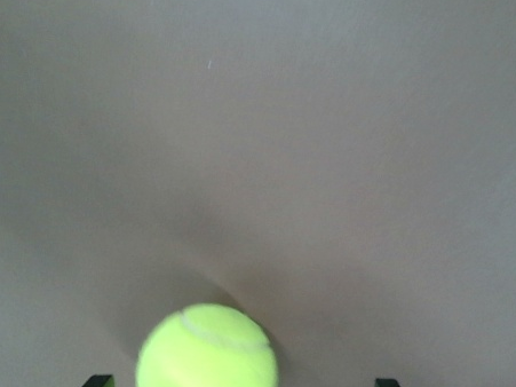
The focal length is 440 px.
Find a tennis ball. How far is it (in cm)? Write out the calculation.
Pixel: (207, 365)
Endpoints: (136, 377), (277, 377)
Apparent span = 277 - 136 = 141 px
Physical span ≈ 6.4 cm
Depth = focal length × physical span / apparent span = 440 × 6.4 / 141 = 20.0 cm
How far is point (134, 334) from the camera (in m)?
0.253
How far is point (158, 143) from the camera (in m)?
0.234
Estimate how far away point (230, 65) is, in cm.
22.4
